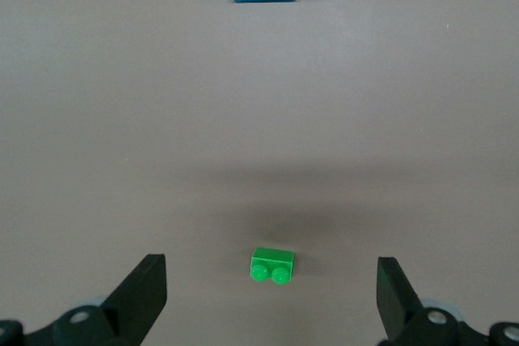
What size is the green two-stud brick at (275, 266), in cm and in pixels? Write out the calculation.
True span ≈ 6.2 cm
Endpoints: (252, 262), (292, 269)
Span in the image = sqrt((292 - 252)^2 + (269 - 262)^2) = 41 px
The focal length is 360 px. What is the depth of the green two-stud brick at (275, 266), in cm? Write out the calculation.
Distance from the camera = focal length * true span / span in the image = 360 * 6.2 / 41 = 54.4 cm
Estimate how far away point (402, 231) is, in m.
0.562
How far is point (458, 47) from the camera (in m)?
0.524
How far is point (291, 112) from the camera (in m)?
0.546
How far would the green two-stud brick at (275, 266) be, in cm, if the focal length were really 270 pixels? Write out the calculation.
Distance from the camera = focal length * true span / span in the image = 270 * 6.2 / 41 = 40.8 cm
